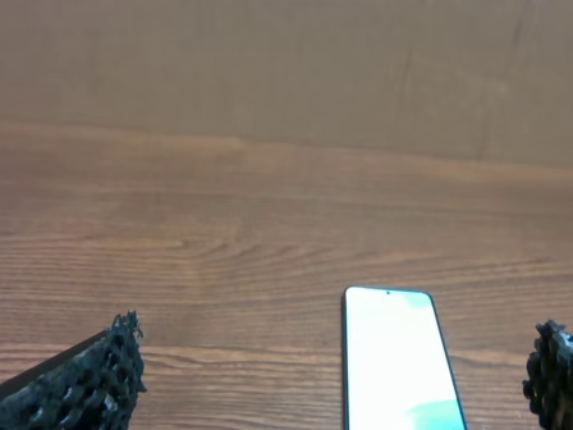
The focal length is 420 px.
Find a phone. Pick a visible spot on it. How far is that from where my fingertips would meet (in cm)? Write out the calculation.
Where the fingertips would meet: pixel (337, 347), depth ≈ 9.5 cm
Phone: pixel (400, 397), depth ≈ 26.9 cm
Ahead = object depth − fingertip depth = 26.9 − 9.5 = 17.4 cm
Right of the fingertips ≈ 3.9 cm
Down from the fingertips ≈ 9.4 cm
Distance = √(ahead² + right² + down²) = √(17.4² + 3.9² + 9.4²) = 20.2 cm
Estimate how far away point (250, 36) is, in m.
0.546
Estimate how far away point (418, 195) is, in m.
0.526
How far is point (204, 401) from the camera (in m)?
0.256
